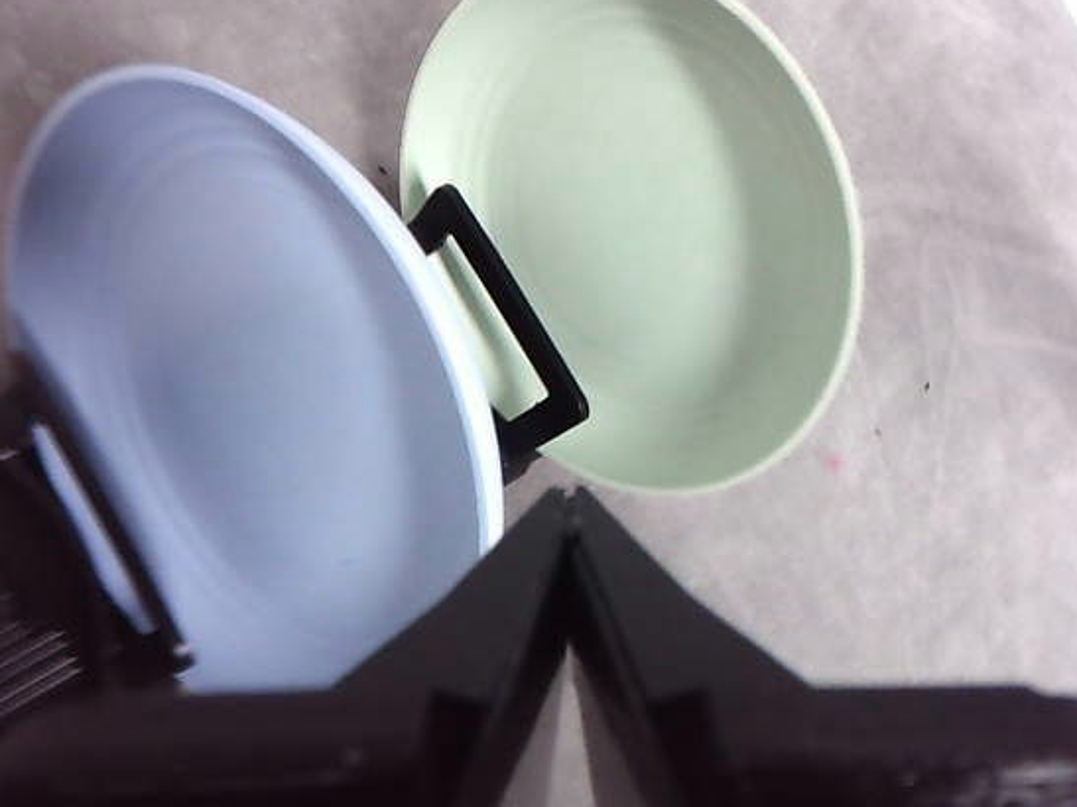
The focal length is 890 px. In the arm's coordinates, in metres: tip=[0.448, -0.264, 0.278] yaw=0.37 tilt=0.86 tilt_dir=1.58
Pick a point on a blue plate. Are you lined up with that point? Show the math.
Blue plate: at (239, 392)
Going straight down, the gripper lands at: (314, 678)
Gap right in the image: about -0.044 m
Gap up in the image: about 0.076 m
Image right, in the arm's axes = (cos(yaw), sin(yaw)) = (cos(0.37), sin(0.37)) = (0.932, 0.362)
Image up, in the arm's axes = (-sin(yaw), cos(yaw)) = (-0.362, 0.932)
Move = gap right * image right + gap up * image up = -0.044 * (0.932, 0.362) + 0.076 * (-0.362, 0.932) = (-0.069, 0.055) m
Goal = tip + move = (0.448, -0.264) + (-0.069, 0.055) = (0.379, -0.209) m
Length of the move = sqrt((-0.069)^2 + 0.055^2) = 0.088 m
Lined up (within 0.02 m)? 0.088 >= 0.02, so no
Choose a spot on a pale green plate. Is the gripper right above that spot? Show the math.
Pale green plate: at (640, 217)
Going straight down, the gripper lands at: (314, 678)
Gap right in the image: about 0.086 m
Gap up in the image: about 0.154 m
Image right, in the arm's axes = (cos(yaw), sin(yaw)) = (cos(0.37), sin(0.37)) = (0.932, 0.362)
Image up, in the arm's axes = (-sin(yaw), cos(yaw)) = (-0.362, 0.932)
Move = gap right * image right + gap up * image up = 0.086 * (0.932, 0.362) + 0.154 * (-0.362, 0.932) = (0.024, 0.175) m
Goal = tip + move = (0.448, -0.264) + (0.024, 0.175) = (0.472, -0.089) m
Length of the move = sqrt(0.024^2 + 0.175^2) = 0.177 m
Lined up (within 0.02 m)? 0.177 >= 0.02, so no
